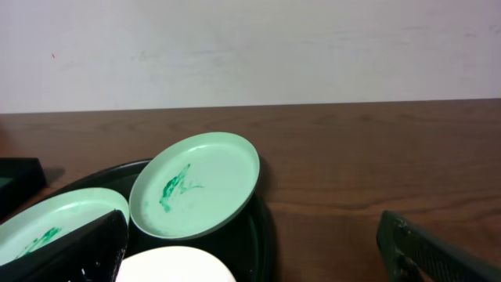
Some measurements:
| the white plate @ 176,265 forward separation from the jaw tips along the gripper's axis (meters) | 0.108 |
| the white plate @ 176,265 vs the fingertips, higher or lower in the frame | lower |
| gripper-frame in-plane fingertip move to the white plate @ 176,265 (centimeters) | left by 7.3, then down by 15.0 |
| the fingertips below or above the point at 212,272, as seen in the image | above |
